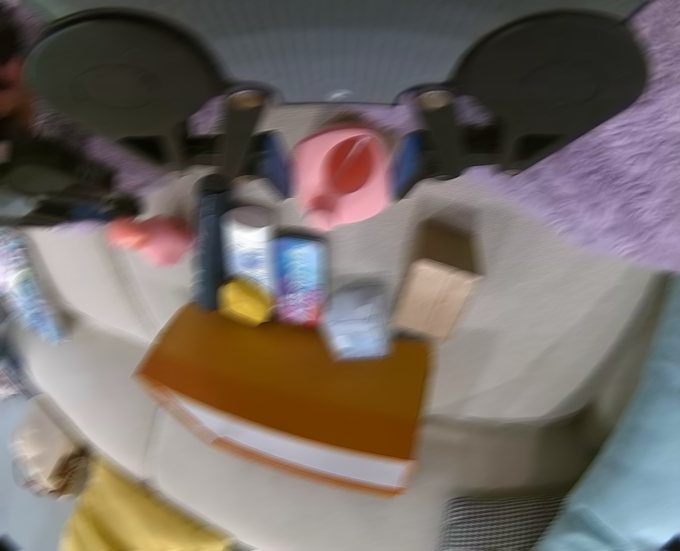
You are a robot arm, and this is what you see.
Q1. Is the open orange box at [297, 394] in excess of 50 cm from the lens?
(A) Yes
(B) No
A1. B

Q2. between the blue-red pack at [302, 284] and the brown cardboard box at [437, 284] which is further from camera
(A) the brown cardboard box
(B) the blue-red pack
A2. B

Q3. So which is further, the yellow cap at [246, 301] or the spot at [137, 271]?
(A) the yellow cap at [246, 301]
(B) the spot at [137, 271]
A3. B

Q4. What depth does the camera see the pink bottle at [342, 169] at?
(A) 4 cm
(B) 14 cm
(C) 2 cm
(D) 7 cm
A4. B

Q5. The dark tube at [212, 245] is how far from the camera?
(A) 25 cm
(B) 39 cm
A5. A

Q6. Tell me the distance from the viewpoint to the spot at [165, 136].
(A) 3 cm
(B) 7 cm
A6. B

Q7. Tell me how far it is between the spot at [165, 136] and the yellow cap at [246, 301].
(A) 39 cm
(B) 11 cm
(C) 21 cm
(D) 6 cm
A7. C

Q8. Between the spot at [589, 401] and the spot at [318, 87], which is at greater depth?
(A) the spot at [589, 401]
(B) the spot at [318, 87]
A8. A

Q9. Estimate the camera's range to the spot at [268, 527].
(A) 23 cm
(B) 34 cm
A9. B

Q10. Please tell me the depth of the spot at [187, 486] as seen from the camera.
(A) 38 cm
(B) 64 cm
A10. A

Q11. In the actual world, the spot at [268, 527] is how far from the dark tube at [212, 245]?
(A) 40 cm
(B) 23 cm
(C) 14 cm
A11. A

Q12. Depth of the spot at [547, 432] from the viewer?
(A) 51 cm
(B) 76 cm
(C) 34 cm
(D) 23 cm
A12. C

